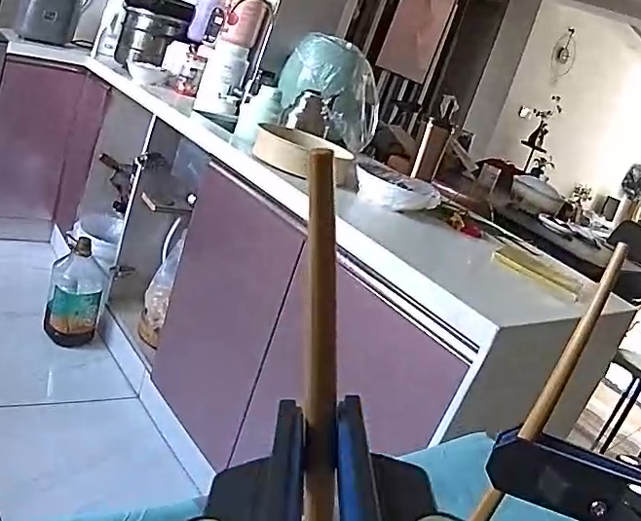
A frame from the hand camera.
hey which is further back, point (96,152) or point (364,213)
point (96,152)
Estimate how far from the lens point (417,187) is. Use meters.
Point (417,187) sits about 1.25m away.
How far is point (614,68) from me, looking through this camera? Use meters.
Depth: 5.04m.
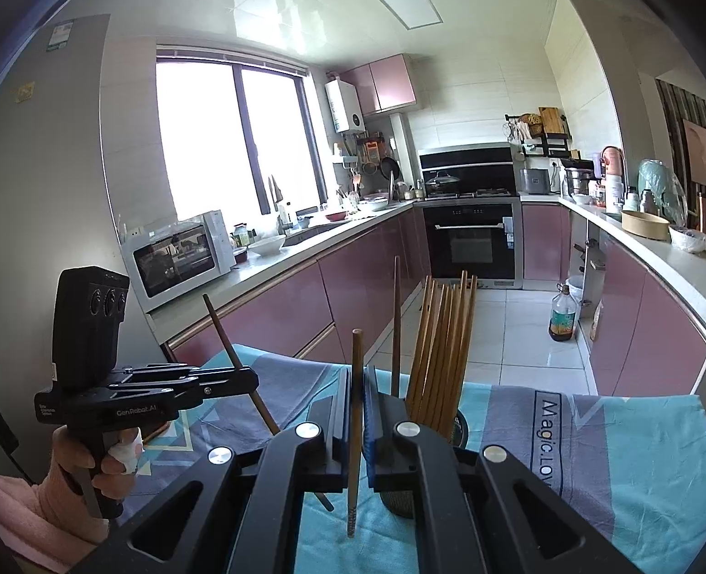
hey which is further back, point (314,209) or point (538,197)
point (314,209)
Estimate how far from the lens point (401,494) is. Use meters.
Point (401,494) sits about 0.19m away.
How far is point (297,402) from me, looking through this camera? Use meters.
Depth: 0.39m.
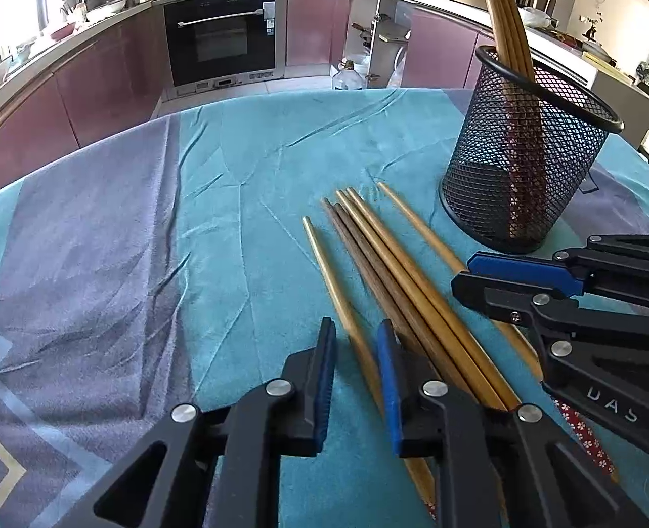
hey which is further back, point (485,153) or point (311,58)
point (311,58)
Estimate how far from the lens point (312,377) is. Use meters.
Point (312,377) sits about 0.09m away.
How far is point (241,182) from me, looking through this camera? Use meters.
Depth: 0.18m.
